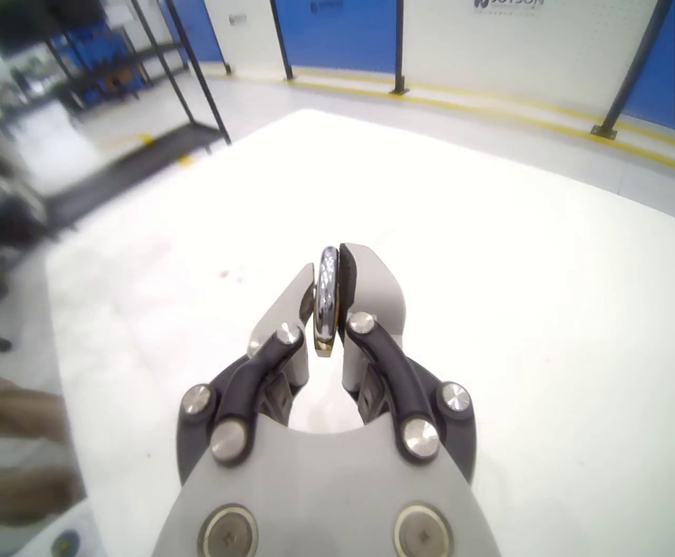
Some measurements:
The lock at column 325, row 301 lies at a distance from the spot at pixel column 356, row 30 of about 2.82 m.
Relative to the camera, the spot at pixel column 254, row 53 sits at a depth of 2.77 m.
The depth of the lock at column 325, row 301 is 0.11 m.
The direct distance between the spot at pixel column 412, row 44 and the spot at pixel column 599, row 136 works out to 1.44 m.
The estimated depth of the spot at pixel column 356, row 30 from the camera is 2.04 m.
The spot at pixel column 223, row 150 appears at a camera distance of 0.51 m.
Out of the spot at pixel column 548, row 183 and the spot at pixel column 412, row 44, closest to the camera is the spot at pixel column 548, row 183.
